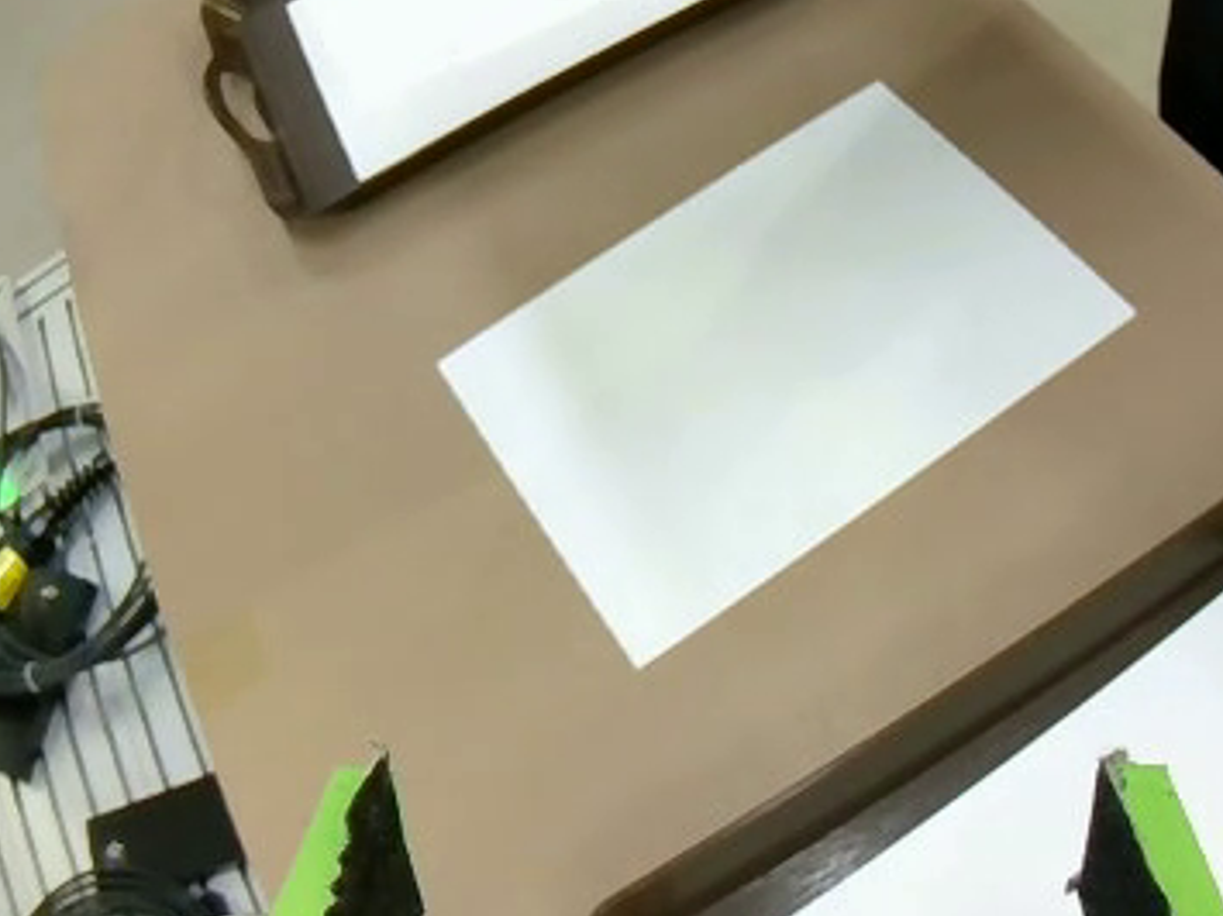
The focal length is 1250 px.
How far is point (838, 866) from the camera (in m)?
0.488
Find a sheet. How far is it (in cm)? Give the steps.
Position in the image: (818, 325)
Endpoints: (538, 517), (1003, 190)
Span in the image = √((1003 − 538)² + (517 − 190)²) = 568 px
Actual span ≈ 29.5 cm
Distance from the camera = focal length × actual span ÷ span in the image = 1250 × 29.5 ÷ 568 = 64.9 cm
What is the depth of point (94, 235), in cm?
75.4
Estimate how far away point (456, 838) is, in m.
0.525
